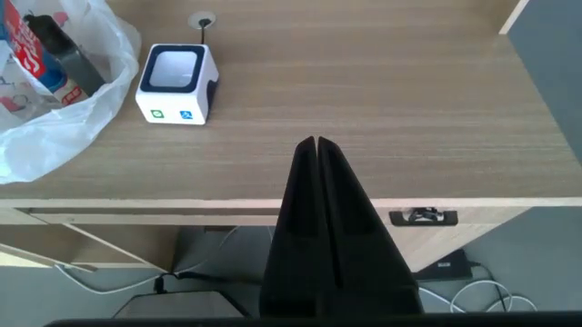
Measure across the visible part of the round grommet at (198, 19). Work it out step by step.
True span ≈ 5.0 cm
Opposite edges: (188, 19), (215, 19)
Span in pixels = 215 - 188 = 27 px
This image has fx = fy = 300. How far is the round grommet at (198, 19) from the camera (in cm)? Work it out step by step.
Distance = focal length · true span / span in pixels = 300 · 5.0 / 27 = 55.6 cm
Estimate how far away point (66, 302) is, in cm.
92.0
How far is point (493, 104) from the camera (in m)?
0.452
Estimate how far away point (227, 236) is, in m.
1.018
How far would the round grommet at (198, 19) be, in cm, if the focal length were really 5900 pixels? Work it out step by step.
Distance = focal length · true span / span in pixels = 5900 · 5.0 / 27 = 1092.6 cm
